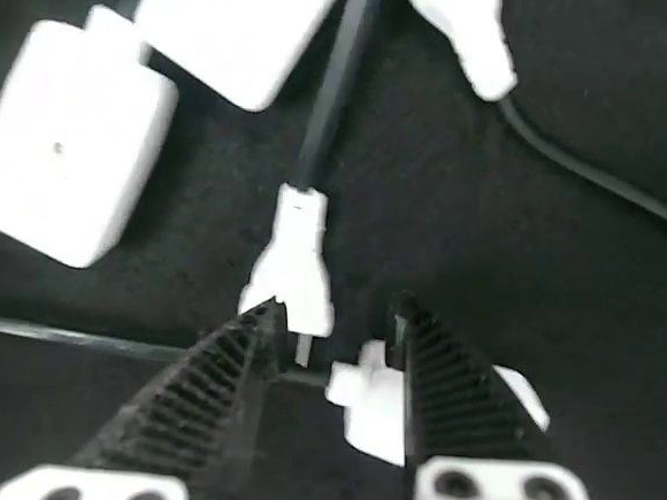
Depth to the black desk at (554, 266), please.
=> 147 millimeters
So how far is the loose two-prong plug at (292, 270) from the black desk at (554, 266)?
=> 74 millimeters
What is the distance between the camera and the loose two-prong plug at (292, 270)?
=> 142 millimeters
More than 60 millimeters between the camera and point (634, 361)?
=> yes
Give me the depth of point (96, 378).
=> 159 millimeters
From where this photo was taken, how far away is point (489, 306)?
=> 151 millimeters
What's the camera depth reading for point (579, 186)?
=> 139 millimeters
